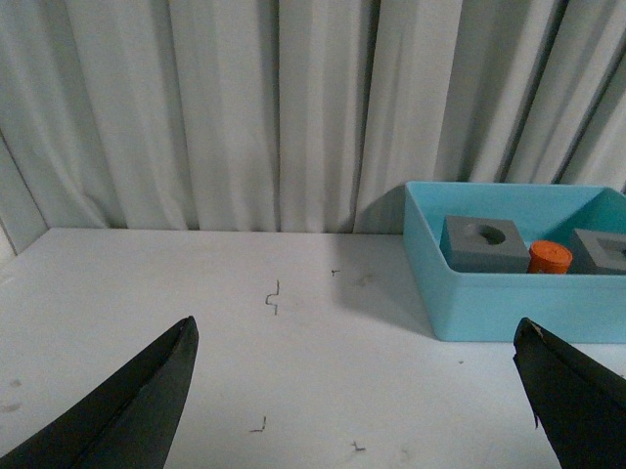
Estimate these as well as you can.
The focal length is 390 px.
The approach-axis offset between the TCP and the gray cube @ 476,244 is 0.33 m.
The distance between the lens and the orange cylinder @ 551,258 is 0.45 m.
To grasp the box @ 472,307, the jaws have to slide right.
Compared with the jaws, the gray cube @ 476,244 is off to the right.
The approach-axis offset between the TCP and the box @ 472,307 is 0.25 m.
With respect to the fingers, the orange cylinder @ 551,258 is located on the right.
